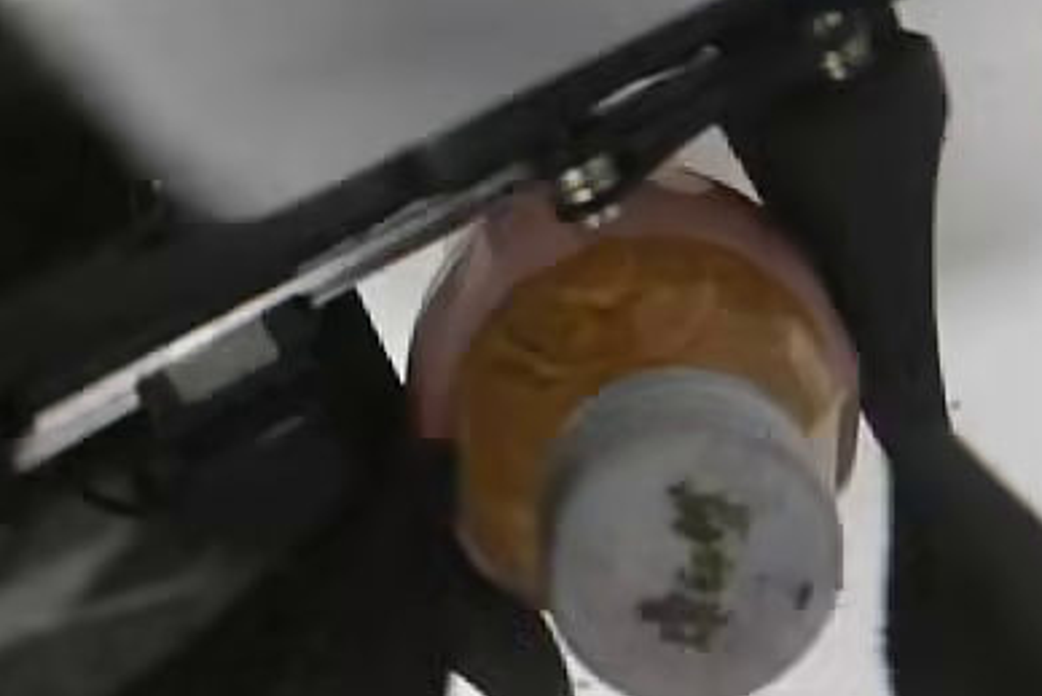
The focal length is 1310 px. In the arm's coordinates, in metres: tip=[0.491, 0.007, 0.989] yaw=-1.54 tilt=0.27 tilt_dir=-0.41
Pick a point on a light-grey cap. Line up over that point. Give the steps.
Light-grey cap: pixel (691, 560)
Spot straight below the gripper: (678, 532)
Gap right in the image ≈ 0.002 m
Gap up in the image ≈ -0.003 m
Image right, in the arm's axes = (cos(yaw), sin(yaw)) = (cos(-1.54), sin(-1.54)) = (0.031, -1.000)
Image up, in the arm's axes = (-sin(yaw), cos(yaw)) = (1.000, 0.031)
Move = gap right * image right + gap up * image up = 0.002 * (0.031, -1.000) + (-0.003) * (1.000, 0.031) = (-0.003, -0.002) m
Goal = tip + move = (0.491, 0.007) + (-0.003, -0.002) = (0.488, 0.005) m
Length of the move = sqrt((-0.003)^2 + (-0.002)^2) = 0.004 m
Lined up before moving (within 0.02 m)? 0.004 < 0.02, so yes
